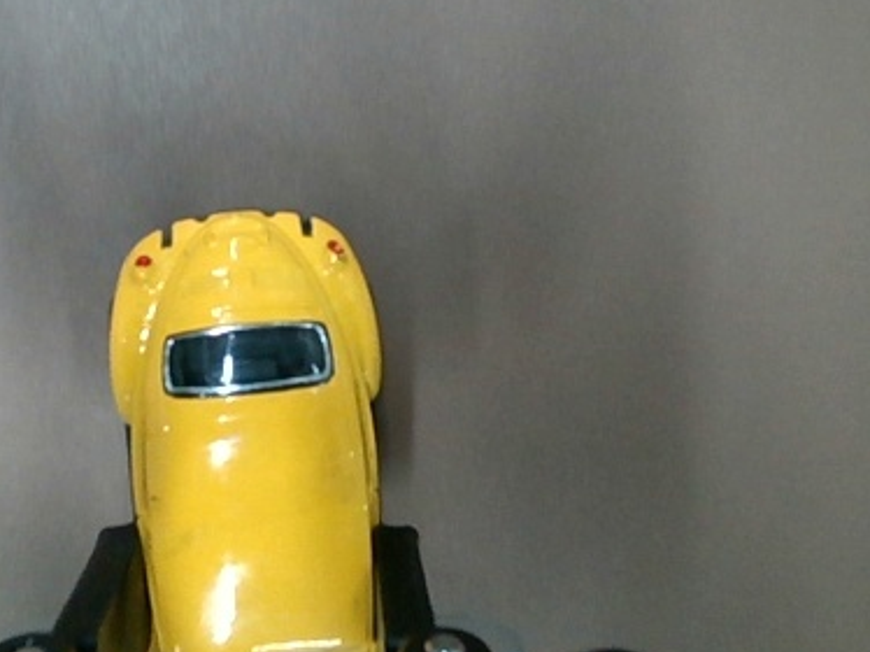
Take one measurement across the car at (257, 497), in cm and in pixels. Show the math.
Real size ≈ 4.1 cm
Endpoints: (134, 504), (378, 491)
Size in the image = √((378 - 134)² + (504 - 491)²) = 244 px
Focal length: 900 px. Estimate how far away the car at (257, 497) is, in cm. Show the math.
Depth = focal length × real size / size in the image = 900 × 4.1 / 244 = 15.1 cm
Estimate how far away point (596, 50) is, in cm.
17.1
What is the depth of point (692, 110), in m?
0.173
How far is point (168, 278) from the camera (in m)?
0.156
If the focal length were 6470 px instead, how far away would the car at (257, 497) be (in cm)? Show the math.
Depth = focal length × real size / size in the image = 6470 × 4.1 / 244 = 108.7 cm
